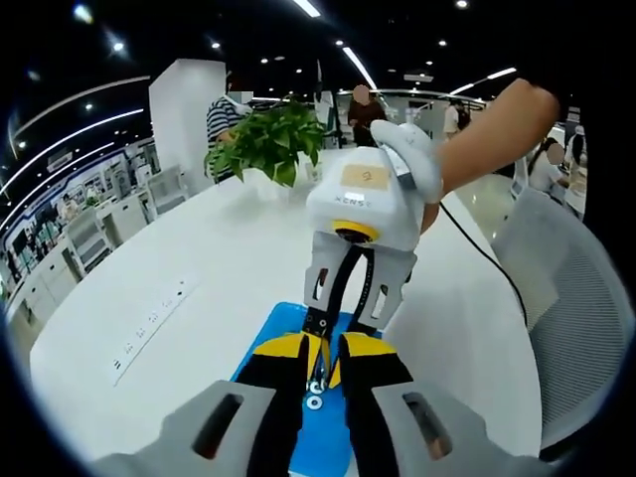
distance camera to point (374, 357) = 3 inches
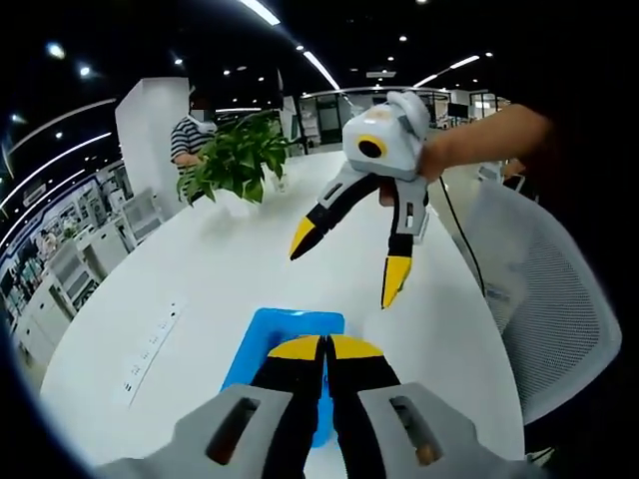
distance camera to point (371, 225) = 21 inches
